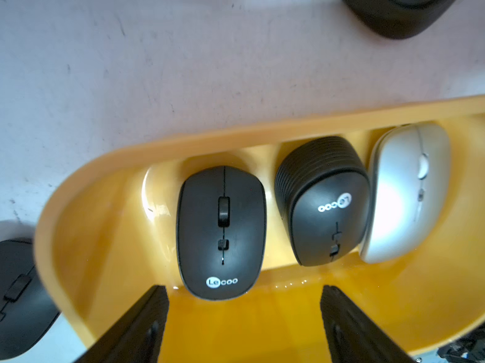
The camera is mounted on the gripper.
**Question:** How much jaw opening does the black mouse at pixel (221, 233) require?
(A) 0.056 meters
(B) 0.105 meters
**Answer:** A

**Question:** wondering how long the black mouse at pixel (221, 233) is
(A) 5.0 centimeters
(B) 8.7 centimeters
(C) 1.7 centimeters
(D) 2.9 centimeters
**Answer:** B

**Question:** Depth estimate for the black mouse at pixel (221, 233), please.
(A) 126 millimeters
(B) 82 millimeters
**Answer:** A

